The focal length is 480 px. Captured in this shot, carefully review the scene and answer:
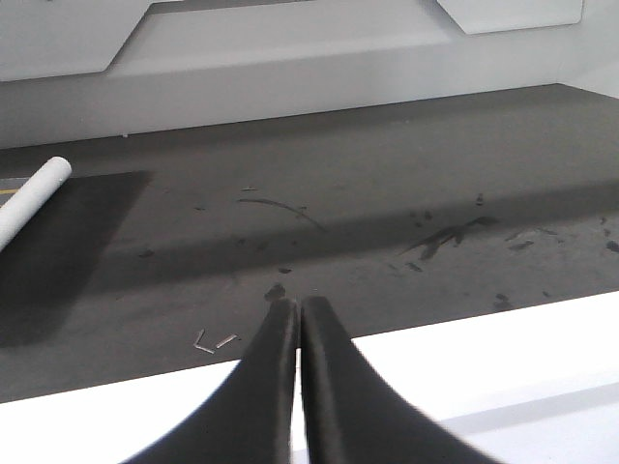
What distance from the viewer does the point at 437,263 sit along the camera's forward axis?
46.2 centimetres

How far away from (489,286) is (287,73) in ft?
2.23

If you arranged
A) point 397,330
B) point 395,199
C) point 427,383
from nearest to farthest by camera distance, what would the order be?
point 427,383, point 397,330, point 395,199

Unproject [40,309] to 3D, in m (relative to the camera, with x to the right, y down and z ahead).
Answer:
(-0.239, 0.092, 0.445)

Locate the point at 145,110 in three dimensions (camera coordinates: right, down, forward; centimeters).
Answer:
(-30.7, -20.2, 96.1)

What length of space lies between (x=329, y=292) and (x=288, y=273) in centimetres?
5.3

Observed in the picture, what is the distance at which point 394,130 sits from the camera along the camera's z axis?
2.822ft

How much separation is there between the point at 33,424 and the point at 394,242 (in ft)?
1.16

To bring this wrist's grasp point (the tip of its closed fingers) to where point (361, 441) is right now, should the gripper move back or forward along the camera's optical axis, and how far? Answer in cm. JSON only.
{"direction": "back", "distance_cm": 5.9}

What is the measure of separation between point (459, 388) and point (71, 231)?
1.591ft

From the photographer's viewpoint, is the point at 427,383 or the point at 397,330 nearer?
the point at 427,383

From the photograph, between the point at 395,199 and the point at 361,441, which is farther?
the point at 395,199

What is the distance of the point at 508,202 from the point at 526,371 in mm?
294

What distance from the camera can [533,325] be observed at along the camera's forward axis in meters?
0.35

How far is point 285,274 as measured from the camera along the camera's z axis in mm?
467

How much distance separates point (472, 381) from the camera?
313 millimetres

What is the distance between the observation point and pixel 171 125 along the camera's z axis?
3.224 ft

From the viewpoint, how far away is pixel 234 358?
36.8 centimetres

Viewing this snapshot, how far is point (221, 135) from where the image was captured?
918 millimetres

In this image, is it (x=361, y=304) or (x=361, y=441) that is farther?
(x=361, y=304)

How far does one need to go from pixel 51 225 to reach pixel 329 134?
48.0 cm

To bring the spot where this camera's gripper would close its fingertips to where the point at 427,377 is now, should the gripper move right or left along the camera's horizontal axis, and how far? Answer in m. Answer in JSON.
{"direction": "right", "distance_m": 0.085}

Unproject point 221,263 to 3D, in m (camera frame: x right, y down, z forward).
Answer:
(-0.079, 0.054, 0.493)

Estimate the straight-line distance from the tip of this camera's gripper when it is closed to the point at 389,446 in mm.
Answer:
61

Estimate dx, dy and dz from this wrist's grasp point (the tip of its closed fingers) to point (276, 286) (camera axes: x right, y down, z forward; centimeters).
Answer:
(-2.1, 4.1, 32.9)

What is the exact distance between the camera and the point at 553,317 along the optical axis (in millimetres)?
358

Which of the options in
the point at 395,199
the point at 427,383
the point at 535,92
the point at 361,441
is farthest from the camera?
the point at 535,92
